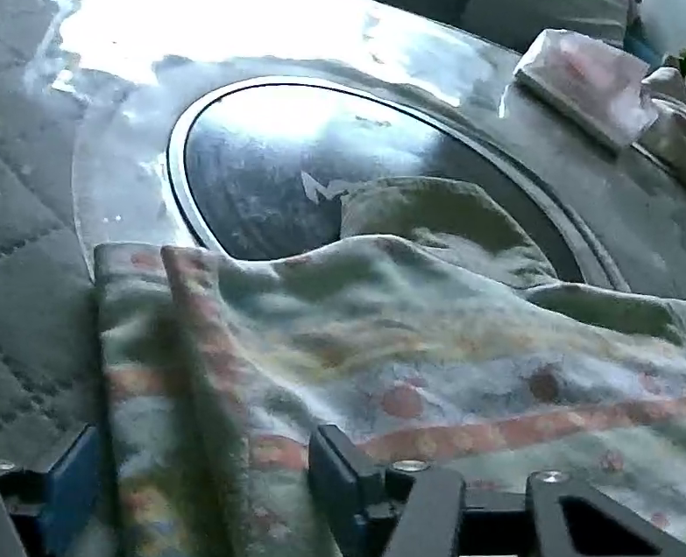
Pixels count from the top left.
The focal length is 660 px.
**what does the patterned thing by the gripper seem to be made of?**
soft fabric

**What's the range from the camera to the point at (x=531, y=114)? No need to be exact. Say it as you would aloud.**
Five hundred twenty-two millimetres.

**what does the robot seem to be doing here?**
handling or folding cloth

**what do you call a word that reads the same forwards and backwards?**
it's called a palindrome.

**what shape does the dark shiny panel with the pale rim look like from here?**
it looks like an oval from this angle.

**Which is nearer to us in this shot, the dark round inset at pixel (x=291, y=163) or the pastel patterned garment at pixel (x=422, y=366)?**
The pastel patterned garment.

